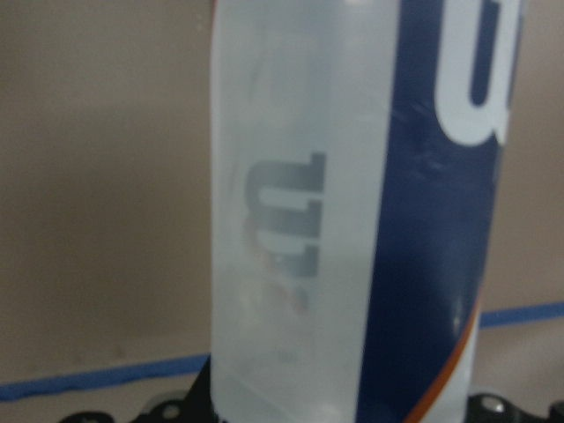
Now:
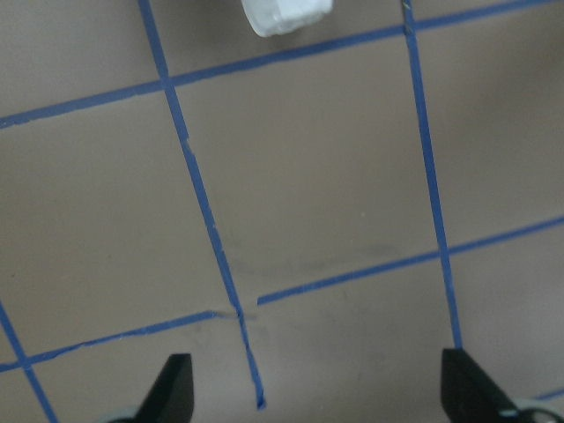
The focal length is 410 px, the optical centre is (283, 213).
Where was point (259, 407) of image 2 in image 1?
out of view
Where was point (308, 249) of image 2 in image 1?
out of view
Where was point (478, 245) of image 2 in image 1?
out of view
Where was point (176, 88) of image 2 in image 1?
out of view
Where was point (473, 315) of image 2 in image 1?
out of view
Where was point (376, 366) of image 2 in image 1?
out of view
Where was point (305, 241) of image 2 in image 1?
out of view
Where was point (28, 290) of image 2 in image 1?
out of view
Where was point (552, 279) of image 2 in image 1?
out of view
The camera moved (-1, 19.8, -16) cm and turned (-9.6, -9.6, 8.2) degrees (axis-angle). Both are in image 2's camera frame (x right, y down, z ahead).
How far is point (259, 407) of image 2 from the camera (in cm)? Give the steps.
In image 1: out of view, so can't triangulate
Depth ≈ 48.4 cm
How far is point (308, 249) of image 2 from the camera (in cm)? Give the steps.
In image 1: out of view, so can't triangulate
Depth ≈ 44.3 cm
